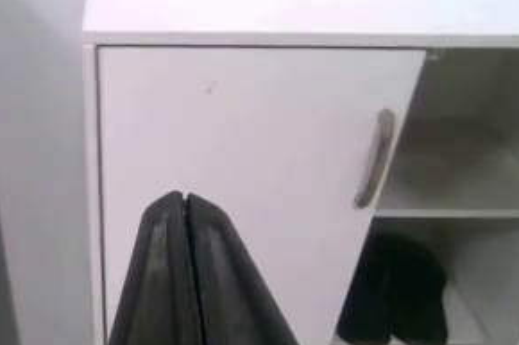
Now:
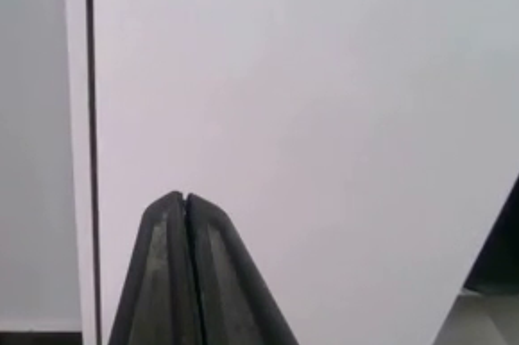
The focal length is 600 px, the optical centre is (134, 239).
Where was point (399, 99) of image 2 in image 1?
[276, 254]
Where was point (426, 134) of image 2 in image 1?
[294, 271]
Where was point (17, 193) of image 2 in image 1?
[45, 262]
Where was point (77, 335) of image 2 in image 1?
out of view
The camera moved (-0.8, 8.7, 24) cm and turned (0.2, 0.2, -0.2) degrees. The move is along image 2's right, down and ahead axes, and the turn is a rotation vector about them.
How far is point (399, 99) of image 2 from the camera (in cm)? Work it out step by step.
In image 1: (276, 254)
Lens distortion: small
Corrected for the turn = (276, 254) rotated by (-0.2, -0.2, 0.2) degrees = (274, 257)
Parallax in y = 257 - 99 = 158 px
Pixels from centre = 257 - 239 = 18 px
Depth = (focal length * move down - pixels from centre * move ahead) / parallax = (600 * 8.7 - 18 * 24) / 158 = (5220 - 432) / 158 = 4788 / 158 = 30.3 cm
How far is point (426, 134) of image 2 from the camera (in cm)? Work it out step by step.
In image 1: (294, 271)
Lens distortion: small
Corrected for the turn = (294, 271) rotated by (-0.2, -0.2, 0.2) degrees = (292, 274)
Parallax in y = 274 - 134 = 140 px
Pixels from centre = 274 - 239 = 35 px
Depth = (focal length * move down - pixels from centre * move ahead) / parallax = (600 * 8.7 - 35 * 24) / 140 = (5220 - 840) / 140 = 4380 / 140 = 31.3 cm
